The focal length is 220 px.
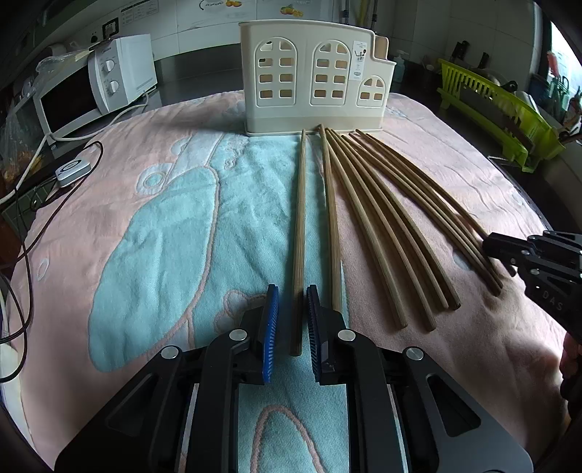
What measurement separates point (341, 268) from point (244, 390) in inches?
3.67

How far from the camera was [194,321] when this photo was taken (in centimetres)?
11.6

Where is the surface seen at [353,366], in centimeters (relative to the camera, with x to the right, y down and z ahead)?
(1.9, 4.1, 6.0)

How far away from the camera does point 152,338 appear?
0.105 m

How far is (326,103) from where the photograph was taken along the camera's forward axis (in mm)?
235

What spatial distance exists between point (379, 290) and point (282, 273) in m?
0.063

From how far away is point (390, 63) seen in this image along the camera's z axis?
0.670 ft

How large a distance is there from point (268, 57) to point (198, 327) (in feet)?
0.821

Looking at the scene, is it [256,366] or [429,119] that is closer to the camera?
[256,366]

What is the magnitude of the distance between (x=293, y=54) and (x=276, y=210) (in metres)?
0.171

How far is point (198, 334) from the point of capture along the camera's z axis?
0.364 feet

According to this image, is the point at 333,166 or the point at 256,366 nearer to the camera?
the point at 256,366

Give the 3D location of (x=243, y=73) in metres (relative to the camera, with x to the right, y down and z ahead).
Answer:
(-0.055, -0.178, 0.196)

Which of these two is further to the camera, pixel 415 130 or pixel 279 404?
pixel 415 130

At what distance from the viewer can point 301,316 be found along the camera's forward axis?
4.75 inches

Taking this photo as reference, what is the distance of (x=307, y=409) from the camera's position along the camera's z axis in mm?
88

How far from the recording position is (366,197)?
0.182 m

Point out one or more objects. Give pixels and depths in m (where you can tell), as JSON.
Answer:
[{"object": "cream utensil holder", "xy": [313, 76], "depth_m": 0.205}, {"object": "white microwave", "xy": [91, 87]}, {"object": "green dish rack", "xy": [502, 109]}]
